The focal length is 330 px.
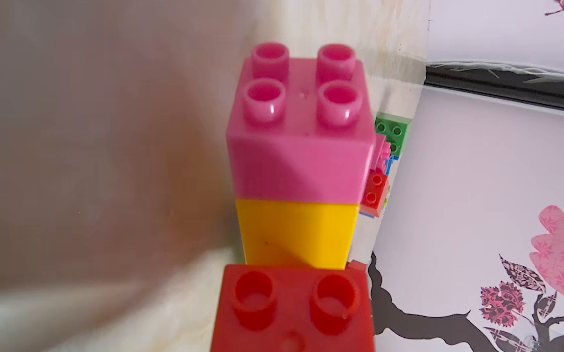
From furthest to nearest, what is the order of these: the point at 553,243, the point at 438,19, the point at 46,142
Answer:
the point at 553,243
the point at 438,19
the point at 46,142

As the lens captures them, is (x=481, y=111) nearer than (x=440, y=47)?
No

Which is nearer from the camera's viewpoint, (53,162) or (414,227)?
(53,162)

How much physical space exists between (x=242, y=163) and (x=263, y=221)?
0.019 m

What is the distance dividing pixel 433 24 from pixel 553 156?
35.2 centimetres

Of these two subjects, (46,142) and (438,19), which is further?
(438,19)

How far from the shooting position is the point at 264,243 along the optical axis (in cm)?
9.2

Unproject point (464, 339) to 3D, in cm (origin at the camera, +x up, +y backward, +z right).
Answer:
(-32.6, -67.8, 38.7)

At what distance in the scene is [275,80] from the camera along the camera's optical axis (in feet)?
0.239

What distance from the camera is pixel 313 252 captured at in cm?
9.3

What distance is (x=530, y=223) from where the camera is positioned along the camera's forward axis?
663 mm

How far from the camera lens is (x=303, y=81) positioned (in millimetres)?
81

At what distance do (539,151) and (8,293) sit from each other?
0.844 m

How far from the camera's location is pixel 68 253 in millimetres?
72

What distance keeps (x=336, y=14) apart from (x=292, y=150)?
0.133 m

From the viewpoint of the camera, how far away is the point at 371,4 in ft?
0.756

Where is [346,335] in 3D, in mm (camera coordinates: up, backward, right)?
(-32, -68, 14)

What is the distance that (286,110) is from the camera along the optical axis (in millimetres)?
74

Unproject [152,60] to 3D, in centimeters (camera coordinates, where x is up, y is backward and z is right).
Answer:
(2.5, -8.1, -3.0)

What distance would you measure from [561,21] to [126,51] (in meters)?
0.665

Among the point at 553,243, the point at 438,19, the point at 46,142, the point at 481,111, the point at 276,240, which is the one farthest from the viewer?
the point at 481,111

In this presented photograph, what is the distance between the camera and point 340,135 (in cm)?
7.0
